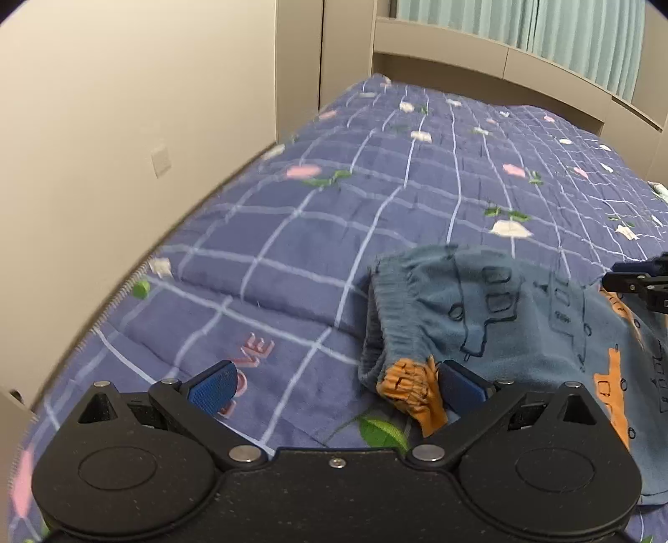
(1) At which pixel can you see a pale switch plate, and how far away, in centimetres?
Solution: 161,161, 94.5 cm
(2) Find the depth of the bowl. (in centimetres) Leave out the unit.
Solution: not in this picture
